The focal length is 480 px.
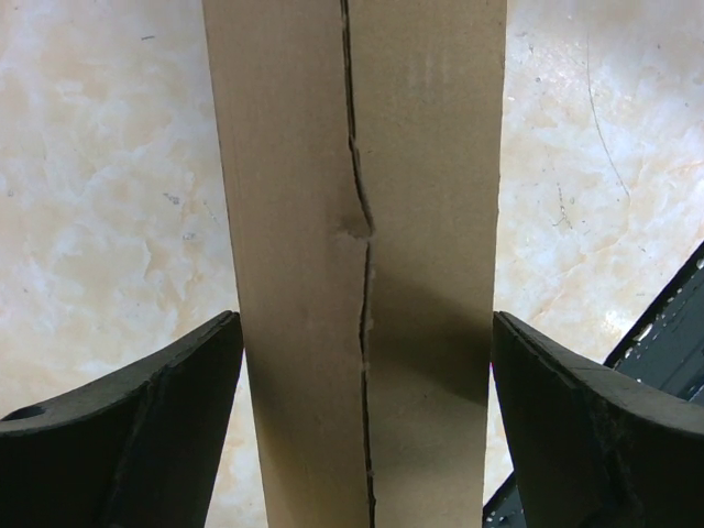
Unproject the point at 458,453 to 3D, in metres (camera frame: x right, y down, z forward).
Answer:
(0.030, 0.054, 0.133)

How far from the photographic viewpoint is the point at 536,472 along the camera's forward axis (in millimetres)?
108

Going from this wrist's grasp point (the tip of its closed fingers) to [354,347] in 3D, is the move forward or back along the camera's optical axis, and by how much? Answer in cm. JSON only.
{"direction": "back", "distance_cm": 3.5}

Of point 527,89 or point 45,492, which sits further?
point 527,89

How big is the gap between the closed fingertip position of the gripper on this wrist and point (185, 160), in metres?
0.193

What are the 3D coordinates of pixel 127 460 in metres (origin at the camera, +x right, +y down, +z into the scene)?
(-0.038, 0.033, 0.080)

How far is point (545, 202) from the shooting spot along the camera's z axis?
0.978 ft

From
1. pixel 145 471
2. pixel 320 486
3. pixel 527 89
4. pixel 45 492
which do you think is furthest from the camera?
pixel 527 89

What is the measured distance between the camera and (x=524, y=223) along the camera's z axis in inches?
11.90

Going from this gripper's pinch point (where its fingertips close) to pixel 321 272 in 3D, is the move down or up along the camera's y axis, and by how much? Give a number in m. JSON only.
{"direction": "up", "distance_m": 0.017}

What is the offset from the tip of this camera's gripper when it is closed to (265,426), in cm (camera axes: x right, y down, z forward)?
(-3.1, 3.2, 0.1)

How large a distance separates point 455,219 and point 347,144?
32 millimetres

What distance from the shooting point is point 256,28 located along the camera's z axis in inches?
4.21

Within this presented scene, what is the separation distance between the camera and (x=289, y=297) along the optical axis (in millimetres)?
123

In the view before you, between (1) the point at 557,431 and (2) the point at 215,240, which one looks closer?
(1) the point at 557,431

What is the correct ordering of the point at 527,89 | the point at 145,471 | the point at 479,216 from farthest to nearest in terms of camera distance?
the point at 527,89, the point at 479,216, the point at 145,471

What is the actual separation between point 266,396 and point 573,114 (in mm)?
248

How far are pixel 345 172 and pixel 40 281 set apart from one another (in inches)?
11.53

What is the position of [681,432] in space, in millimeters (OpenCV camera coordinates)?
(42, 22, 59)

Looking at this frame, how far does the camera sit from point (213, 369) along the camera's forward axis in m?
0.123

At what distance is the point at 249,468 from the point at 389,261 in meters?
0.306

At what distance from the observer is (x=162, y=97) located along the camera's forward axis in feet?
0.912

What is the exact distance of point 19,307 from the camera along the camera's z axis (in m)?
0.318

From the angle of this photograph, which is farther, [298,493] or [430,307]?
[298,493]

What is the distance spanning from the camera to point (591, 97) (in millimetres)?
279

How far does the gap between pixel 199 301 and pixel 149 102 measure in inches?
4.98

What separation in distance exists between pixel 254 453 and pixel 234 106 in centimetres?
29.8
